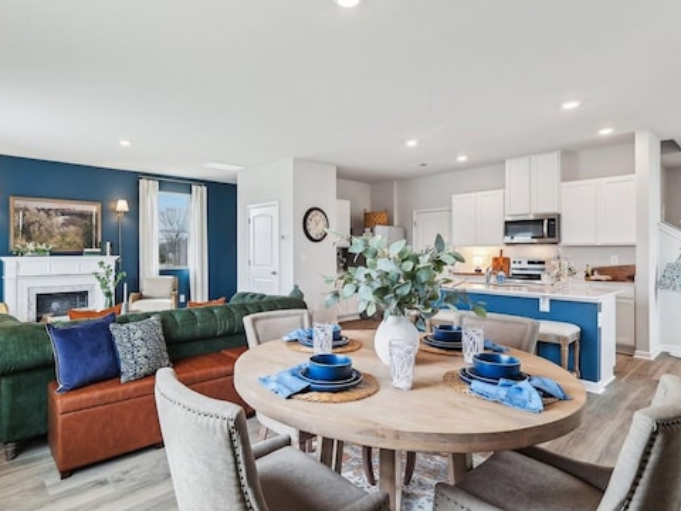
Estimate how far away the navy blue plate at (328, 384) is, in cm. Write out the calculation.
Endpoints: (303, 382), (362, 378)
Real size ~ 20.0 cm
Size in the image = sqrt((362 - 303)**2 + (382 - 378)**2) = 59 px
Focal length ~ 420 px
Depth = focal length * real size / size in the image = 420 * 20.0 / 59 = 142.4 cm
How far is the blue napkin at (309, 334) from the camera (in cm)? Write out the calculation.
Endpoints: (283, 336), (342, 336)
Real size ~ 30.3 cm
Size in the image = 342 - 283 = 59 px
Depth = focal length * real size / size in the image = 420 * 30.3 / 59 = 215.7 cm
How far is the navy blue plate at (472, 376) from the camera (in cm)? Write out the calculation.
Endpoints: (458, 374), (526, 380)
Real size ~ 24.0 cm
Size in the image = sqrt((526 - 458)**2 + (380 - 374)**2) = 68 px
Depth = focal length * real size / size in the image = 420 * 24.0 / 68 = 148.2 cm
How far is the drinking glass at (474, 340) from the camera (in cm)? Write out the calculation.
Endpoints: (470, 316), (470, 364)
Real size ~ 19.6 cm
Size in the image = 364 - 316 = 48 px
Depth = focal length * real size / size in the image = 420 * 19.6 / 48 = 171.5 cm
